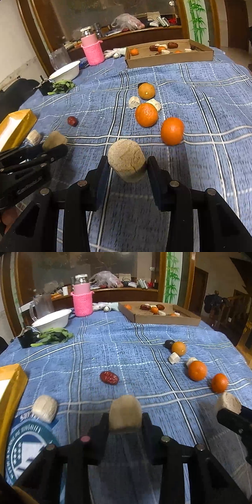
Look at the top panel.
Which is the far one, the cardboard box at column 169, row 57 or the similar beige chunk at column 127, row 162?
The cardboard box lies farther out.
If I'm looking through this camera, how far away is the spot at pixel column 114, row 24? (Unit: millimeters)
799 millimeters from the camera.
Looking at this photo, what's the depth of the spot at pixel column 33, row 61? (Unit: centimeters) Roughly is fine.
Somewhere near 116 centimeters.
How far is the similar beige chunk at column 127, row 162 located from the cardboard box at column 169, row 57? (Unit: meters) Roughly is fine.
Just about 0.35 meters.
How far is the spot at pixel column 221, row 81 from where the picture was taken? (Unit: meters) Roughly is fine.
0.22 meters or so.
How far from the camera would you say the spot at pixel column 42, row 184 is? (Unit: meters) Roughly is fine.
About 0.10 meters.
